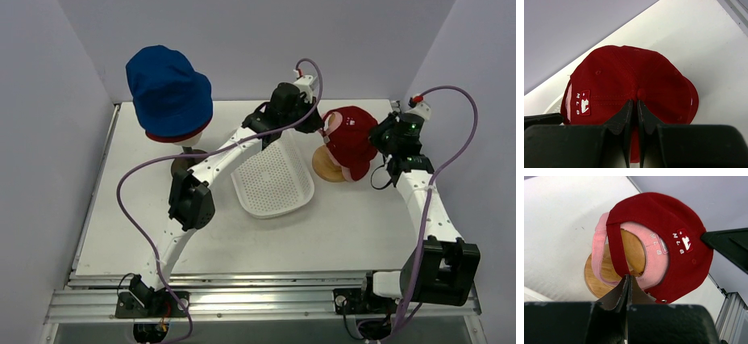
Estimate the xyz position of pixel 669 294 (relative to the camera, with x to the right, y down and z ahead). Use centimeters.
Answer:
(4.3, 4.1, 17.3)

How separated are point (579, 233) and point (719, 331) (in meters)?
0.570

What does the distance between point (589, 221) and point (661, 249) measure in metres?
0.284

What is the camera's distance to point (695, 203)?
1.527 feet

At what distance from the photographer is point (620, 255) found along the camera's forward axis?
0.157 m

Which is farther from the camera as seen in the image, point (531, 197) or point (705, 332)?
point (531, 197)

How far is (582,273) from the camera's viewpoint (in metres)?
0.333

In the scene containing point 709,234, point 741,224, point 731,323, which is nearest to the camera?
point 709,234

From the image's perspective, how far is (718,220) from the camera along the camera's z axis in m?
0.454

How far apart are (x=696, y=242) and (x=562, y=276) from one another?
28.5cm

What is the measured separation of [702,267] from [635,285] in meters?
0.124

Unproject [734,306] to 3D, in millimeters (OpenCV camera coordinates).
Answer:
(412, 186, 564)

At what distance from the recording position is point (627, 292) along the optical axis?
0.095 m

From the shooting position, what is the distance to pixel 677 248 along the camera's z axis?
0.165 meters

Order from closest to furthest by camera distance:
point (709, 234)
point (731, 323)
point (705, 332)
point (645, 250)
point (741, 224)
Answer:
point (705, 332) → point (645, 250) → point (709, 234) → point (741, 224) → point (731, 323)

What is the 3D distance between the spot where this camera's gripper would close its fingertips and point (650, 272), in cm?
2.7

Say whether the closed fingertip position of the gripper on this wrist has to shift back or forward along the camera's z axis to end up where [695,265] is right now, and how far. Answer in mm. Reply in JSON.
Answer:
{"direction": "forward", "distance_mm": 31}

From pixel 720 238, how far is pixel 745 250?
0.107 ft

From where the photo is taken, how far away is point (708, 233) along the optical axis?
0.197 meters

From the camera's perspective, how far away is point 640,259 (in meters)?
0.164

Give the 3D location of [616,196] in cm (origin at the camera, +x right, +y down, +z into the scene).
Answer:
(-6.1, -21.1, 44.1)

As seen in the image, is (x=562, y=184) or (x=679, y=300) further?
(x=679, y=300)

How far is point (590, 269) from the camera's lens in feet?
1.068

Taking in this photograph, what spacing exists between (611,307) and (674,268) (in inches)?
4.43

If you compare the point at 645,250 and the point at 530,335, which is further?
the point at 645,250

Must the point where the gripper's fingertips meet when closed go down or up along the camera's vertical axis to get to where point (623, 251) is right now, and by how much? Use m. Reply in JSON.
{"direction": "up", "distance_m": 0.029}

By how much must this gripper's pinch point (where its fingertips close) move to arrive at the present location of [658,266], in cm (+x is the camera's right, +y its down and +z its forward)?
(3.2, -1.1, 1.3)
